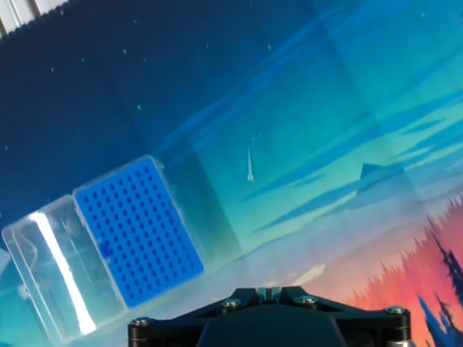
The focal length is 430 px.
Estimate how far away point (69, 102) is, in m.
0.450
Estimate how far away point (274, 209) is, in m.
0.444
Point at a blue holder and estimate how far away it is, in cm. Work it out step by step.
Position in the image: (125, 205)
Edge pixels: (110, 172), (167, 290)
Size in pixels = sqrt((167 - 110)**2 + (290 - 172)**2) = 131 px
True size ~ 12.4 cm
Depth = focal length * true size / size in pixels = 430 * 12.4 / 131 = 40.7 cm
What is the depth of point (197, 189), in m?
0.446
